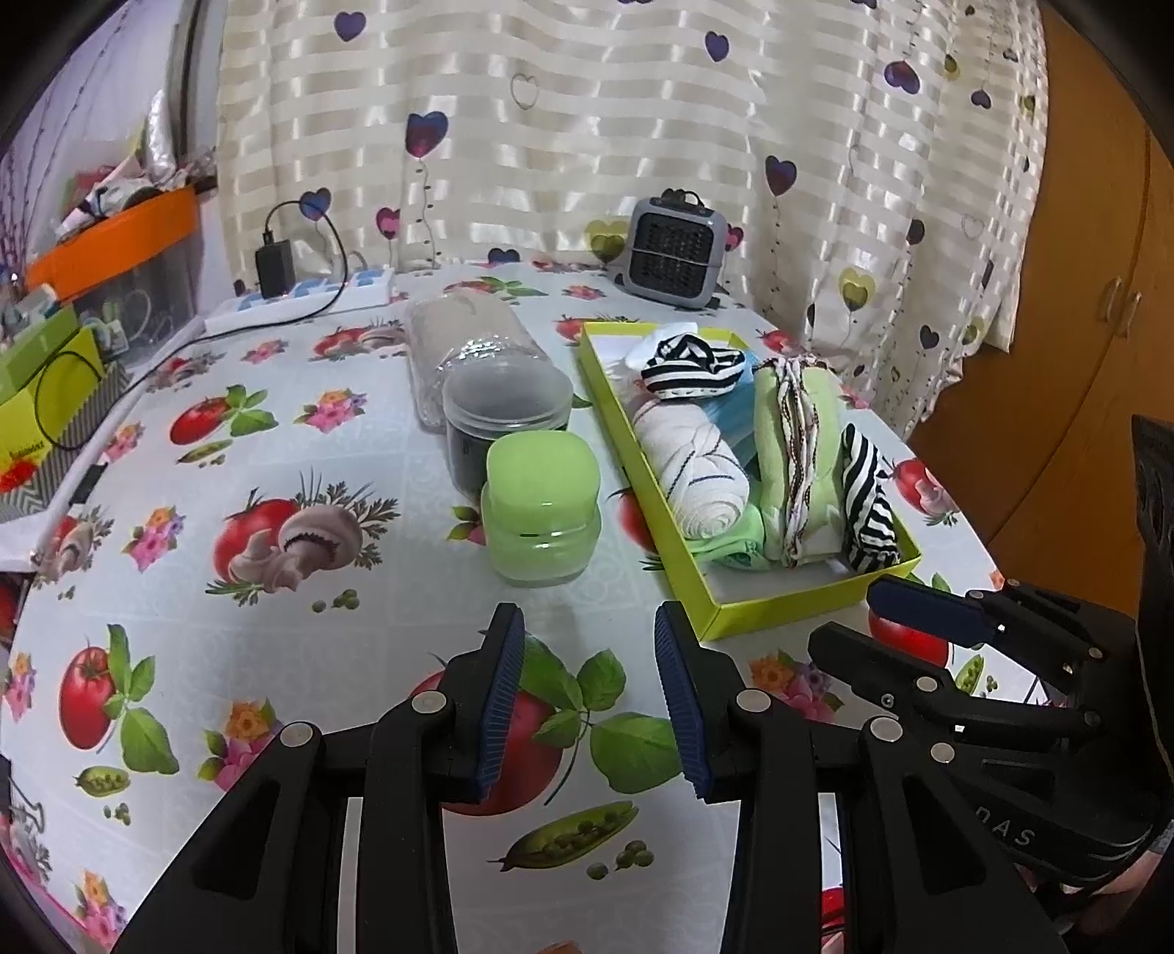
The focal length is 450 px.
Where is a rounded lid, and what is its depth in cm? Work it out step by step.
Location: (544, 475)
Edge pixels: (486, 482), (599, 482)
Apparent size = 599 - 486 = 113 px
True size ~ 4.7 cm
Depth = focal length * true size / apparent size = 450 * 4.7 / 113 = 18.7 cm
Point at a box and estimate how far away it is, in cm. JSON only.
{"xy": [731, 610], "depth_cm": 18.4}
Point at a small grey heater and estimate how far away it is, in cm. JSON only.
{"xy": [674, 253], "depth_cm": 48.0}
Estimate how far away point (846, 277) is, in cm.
60.0
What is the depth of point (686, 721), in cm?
8.0
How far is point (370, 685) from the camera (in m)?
0.168
